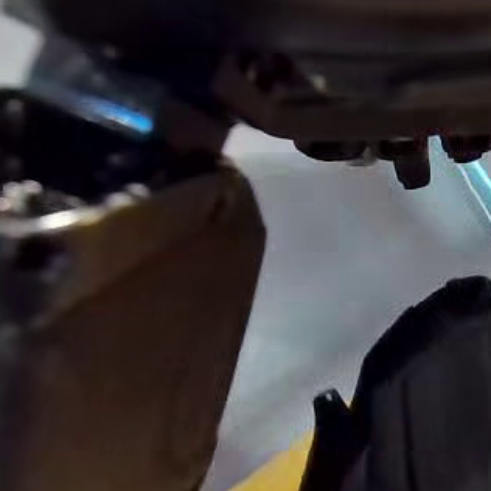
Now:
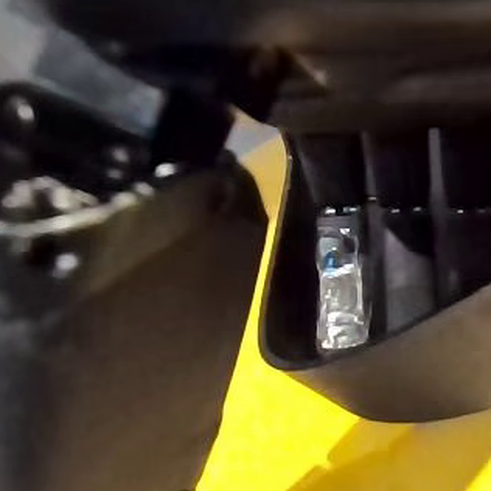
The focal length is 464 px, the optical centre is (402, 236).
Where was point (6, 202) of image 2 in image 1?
on the gripper
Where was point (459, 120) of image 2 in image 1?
on the gripper
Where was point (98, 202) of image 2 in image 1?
on the gripper
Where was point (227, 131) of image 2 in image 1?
on the gripper
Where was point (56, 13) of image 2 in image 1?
on the gripper
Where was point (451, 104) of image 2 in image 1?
on the gripper
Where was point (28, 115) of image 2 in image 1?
on the gripper
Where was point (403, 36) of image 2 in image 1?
on the gripper
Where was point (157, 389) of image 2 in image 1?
on the gripper
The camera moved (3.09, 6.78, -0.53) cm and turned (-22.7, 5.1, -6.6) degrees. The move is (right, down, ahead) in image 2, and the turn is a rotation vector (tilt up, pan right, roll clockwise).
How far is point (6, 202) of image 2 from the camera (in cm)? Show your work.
Match in image 1: it moves with the camera, so can't triangulate
Depth by eye ≈ 4.2 cm
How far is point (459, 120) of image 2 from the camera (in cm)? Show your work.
Match in image 1: it moves with the camera, so can't triangulate
Depth by eye ≈ 6.9 cm
